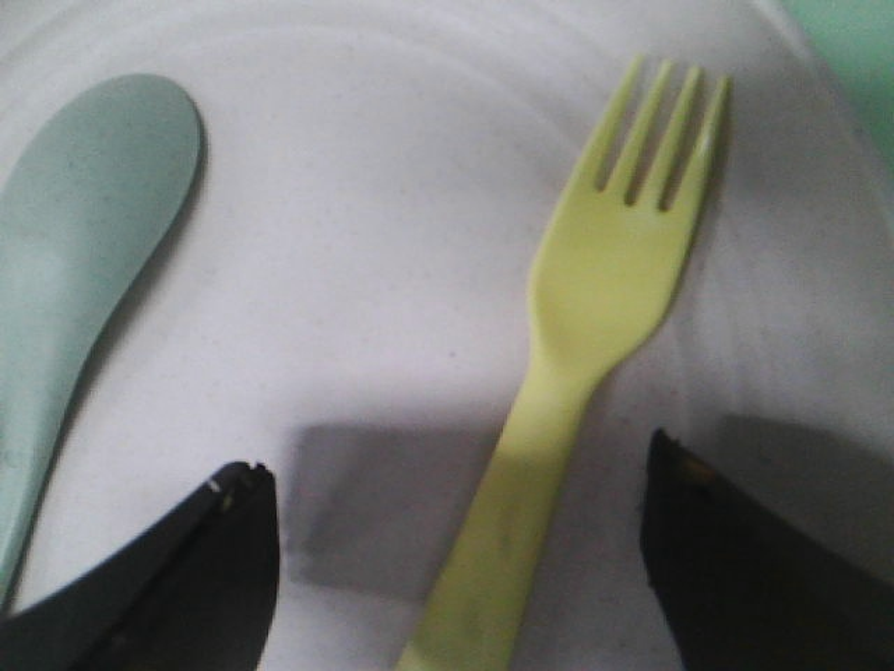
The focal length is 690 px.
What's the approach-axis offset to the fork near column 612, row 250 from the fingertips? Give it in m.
0.023 meters
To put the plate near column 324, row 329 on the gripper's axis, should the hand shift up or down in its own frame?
up
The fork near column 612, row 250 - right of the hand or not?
yes
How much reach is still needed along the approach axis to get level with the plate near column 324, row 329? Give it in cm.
3.1 centimeters
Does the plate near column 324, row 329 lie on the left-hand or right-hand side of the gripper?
left
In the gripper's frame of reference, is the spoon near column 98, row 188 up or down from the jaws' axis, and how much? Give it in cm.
up 4.8 centimeters
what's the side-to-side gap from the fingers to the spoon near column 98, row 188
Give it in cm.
left 6.9 centimeters
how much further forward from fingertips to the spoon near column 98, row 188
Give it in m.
0.035 meters
